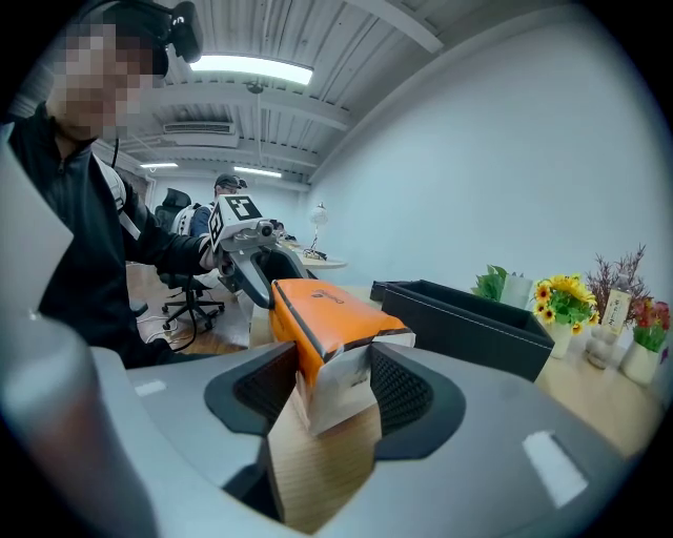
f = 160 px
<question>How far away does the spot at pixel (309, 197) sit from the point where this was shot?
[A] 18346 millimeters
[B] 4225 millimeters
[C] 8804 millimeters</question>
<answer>B</answer>
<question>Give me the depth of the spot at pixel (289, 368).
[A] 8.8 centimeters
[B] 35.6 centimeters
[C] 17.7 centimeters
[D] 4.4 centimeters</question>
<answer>A</answer>
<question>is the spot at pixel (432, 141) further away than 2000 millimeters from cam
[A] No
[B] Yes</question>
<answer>A</answer>
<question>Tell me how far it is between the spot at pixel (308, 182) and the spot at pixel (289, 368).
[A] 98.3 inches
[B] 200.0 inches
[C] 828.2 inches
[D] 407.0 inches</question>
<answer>B</answer>
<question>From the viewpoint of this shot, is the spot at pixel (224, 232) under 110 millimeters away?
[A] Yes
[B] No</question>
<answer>B</answer>
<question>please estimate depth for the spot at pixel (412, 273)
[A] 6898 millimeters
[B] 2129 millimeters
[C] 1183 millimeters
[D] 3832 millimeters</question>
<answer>C</answer>
